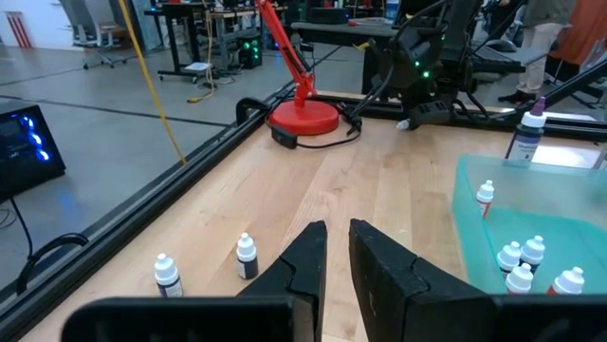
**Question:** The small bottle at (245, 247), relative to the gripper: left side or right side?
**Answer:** Left, judging by the image.

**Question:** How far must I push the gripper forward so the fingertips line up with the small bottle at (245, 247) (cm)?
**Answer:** 14.6 centimeters along the approach axis.

